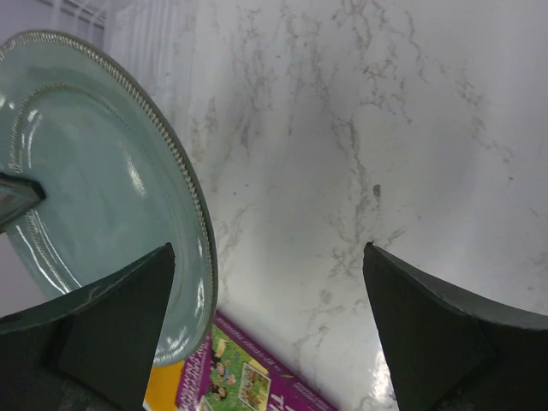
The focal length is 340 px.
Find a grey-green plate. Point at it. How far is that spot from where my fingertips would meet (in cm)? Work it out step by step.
Where the fingertips would meet: pixel (268, 253), depth ≈ 14.9 cm
Grey-green plate: pixel (84, 133), depth ≈ 19.7 cm
Ahead = object depth − fingertip depth = 19.7 − 14.9 = 4.8 cm
Right of the fingertips ≈ -11.0 cm
Down from the fingertips ≈ -6.4 cm
Straight-line distance = √(ahead² + right² + down²) = √(4.8² + (-11.0)² + (-6.4)²) = 13.6 cm
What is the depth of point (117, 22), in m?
0.733
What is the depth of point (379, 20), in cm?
29.5
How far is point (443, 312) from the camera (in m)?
0.079
